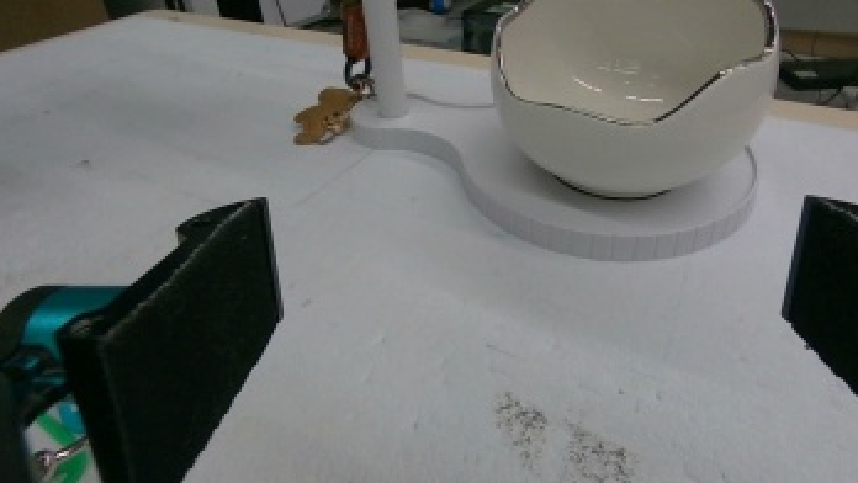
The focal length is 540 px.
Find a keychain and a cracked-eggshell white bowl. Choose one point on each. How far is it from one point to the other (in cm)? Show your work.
Keychain: at (324, 117), depth ≈ 37.1 cm
Cracked-eggshell white bowl: at (634, 75), depth ≈ 30.8 cm
Offset across the image ≈ 19.6 cm
Depth offset = 37.1 - 30.8 = 6.3 cm
Distance = √(offset across the image² + depth offset²) = √(19.6² + 6.3²) = 20.6 cm
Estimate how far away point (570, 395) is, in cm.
19.6
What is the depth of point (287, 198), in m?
0.31
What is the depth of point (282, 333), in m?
0.22
